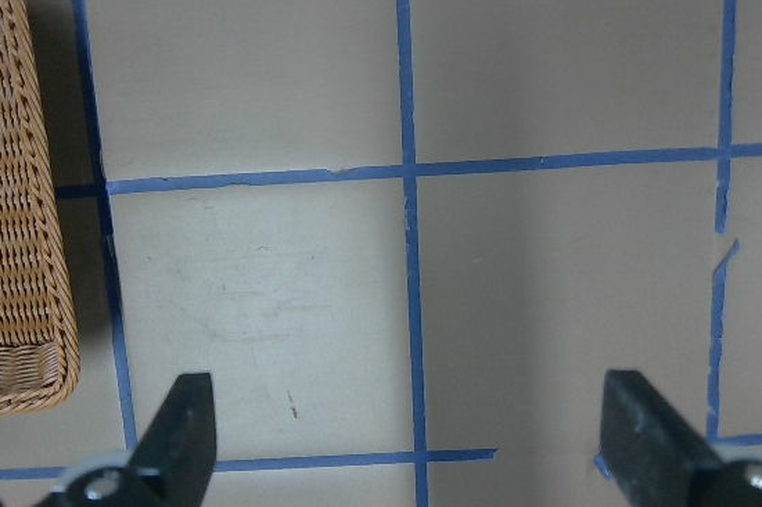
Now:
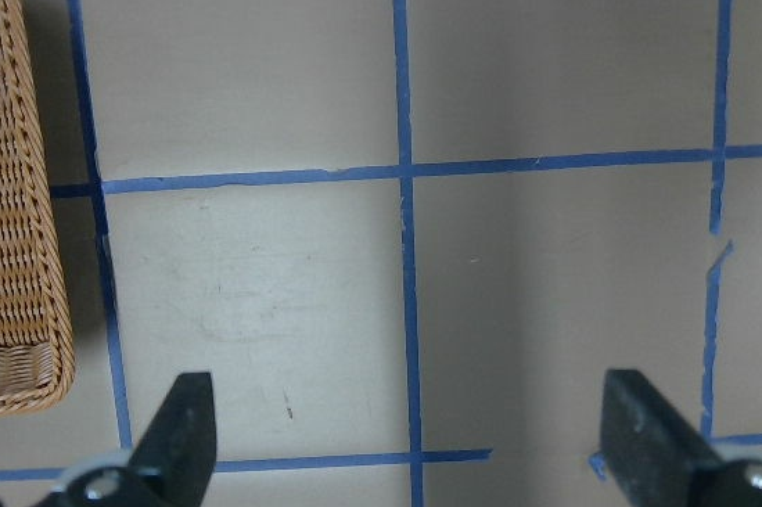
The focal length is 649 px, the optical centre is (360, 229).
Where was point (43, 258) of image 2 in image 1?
[48, 258]
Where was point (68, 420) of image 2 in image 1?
[74, 419]
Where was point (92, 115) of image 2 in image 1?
[96, 116]
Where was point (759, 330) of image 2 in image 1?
out of view
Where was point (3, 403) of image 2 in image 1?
[9, 403]
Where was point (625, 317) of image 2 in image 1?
[630, 317]
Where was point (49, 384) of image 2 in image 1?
[54, 383]
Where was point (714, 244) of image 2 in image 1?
[719, 243]
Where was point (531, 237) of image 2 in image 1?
[535, 236]
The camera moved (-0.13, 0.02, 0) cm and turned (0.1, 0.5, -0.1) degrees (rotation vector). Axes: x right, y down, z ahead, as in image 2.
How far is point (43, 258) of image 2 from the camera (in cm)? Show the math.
In image 1: (48, 258)
Lens distortion: small
Corrected for the turn = (48, 258) rotated by (-0.1, -0.5, 0.1) degrees = (41, 259)
Disparity in x = 41 − 43 = -2 px, too small to triangulate
Depth ≈ 44.5 cm
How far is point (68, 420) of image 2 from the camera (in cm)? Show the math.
In image 1: (74, 419)
Lens distortion: small
Corrected for the turn = (74, 419) rotated by (-0.1, -0.5, 0.1) degrees = (67, 420)
Disparity in x = 67 − 68 = -1 px, too small to triangulate
Depth ≈ 52.6 cm
